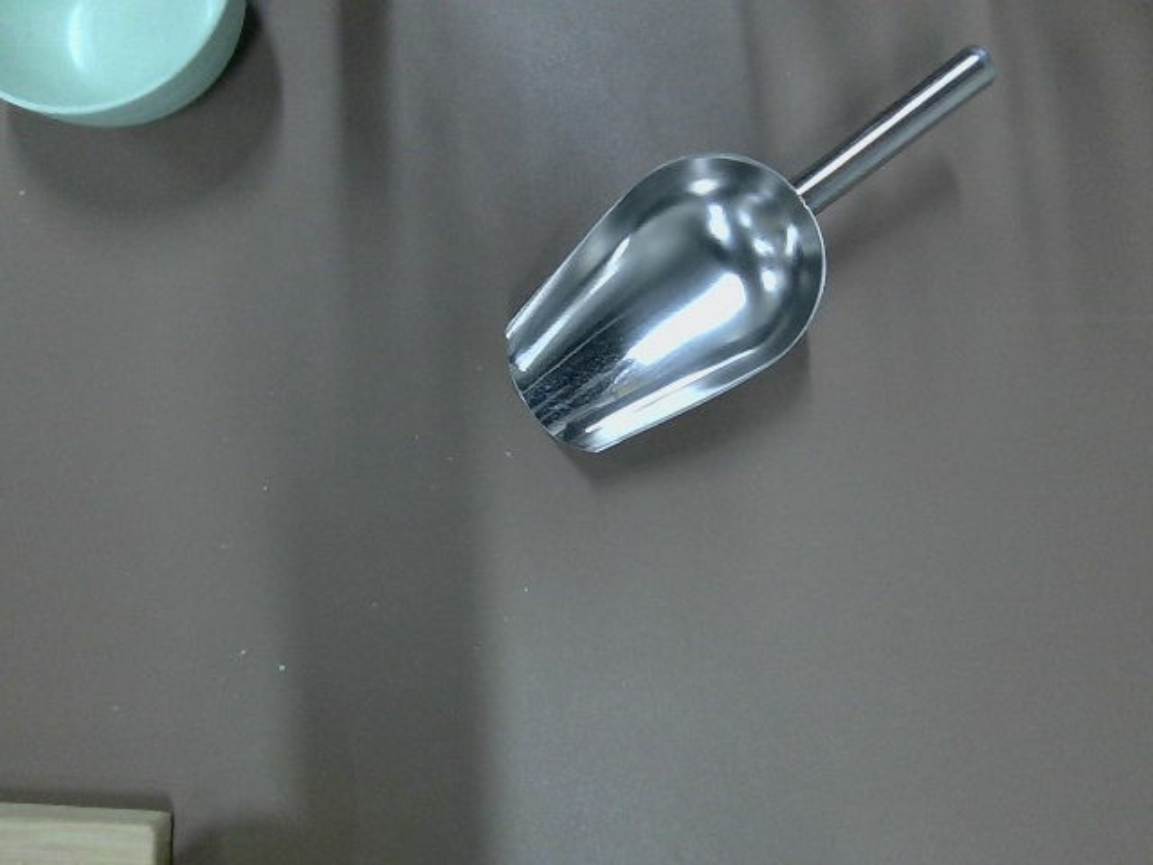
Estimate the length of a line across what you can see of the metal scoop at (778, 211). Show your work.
Physical size ≈ 24.0 cm
Opposite edges: (536, 414), (976, 47)
Size in the image = √((976 - 536)² + (414 - 47)²) = 573 px
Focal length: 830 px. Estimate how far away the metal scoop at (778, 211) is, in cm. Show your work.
Distance from the camera = focal length · physical size / size in the image = 830 · 24.0 / 573 = 34.8 cm
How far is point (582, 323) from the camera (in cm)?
36.6
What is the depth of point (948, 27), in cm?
39.7
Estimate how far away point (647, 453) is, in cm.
38.7
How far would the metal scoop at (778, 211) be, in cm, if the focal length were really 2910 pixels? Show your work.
Distance from the camera = focal length · physical size / size in the image = 2910 · 24.0 / 573 = 121.9 cm
